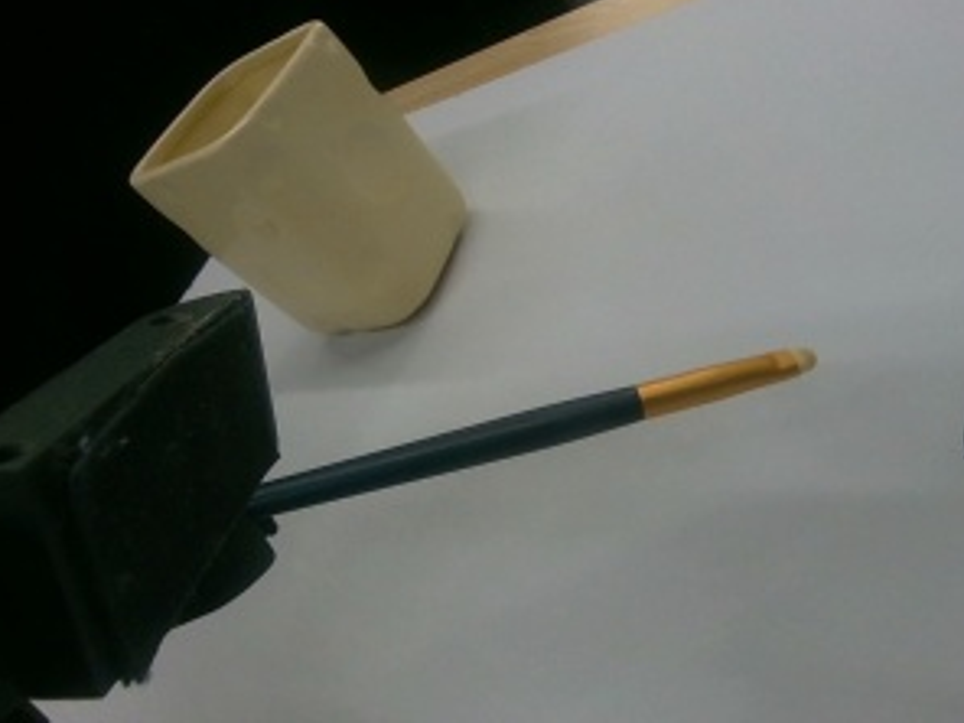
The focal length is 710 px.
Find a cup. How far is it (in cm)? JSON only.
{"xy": [288, 170], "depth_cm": 26.1}
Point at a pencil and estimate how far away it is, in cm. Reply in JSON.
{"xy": [581, 418], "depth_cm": 13.1}
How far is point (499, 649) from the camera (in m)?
0.20
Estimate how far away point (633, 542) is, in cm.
19.8
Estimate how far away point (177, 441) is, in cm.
7.2
